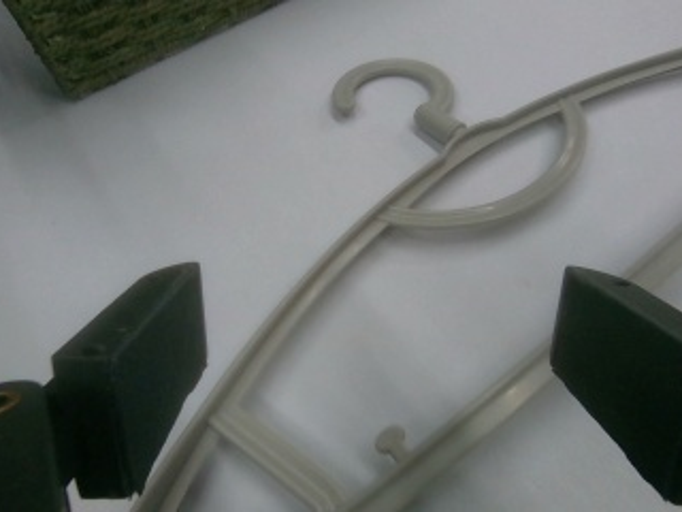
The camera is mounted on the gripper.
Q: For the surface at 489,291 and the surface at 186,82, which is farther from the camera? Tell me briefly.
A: The surface at 186,82 is further away.
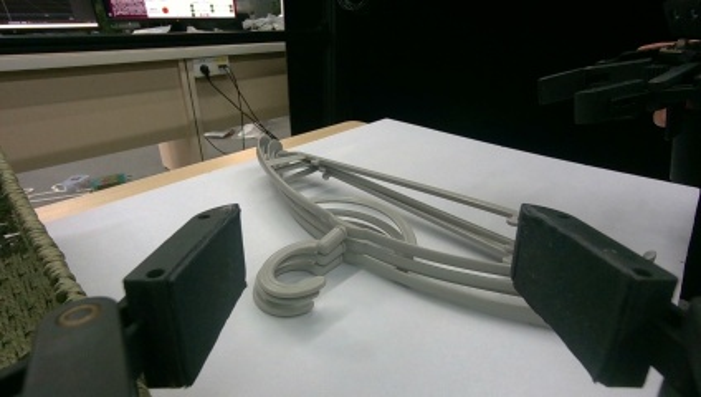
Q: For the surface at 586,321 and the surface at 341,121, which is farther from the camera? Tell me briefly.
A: The surface at 341,121 is further away.
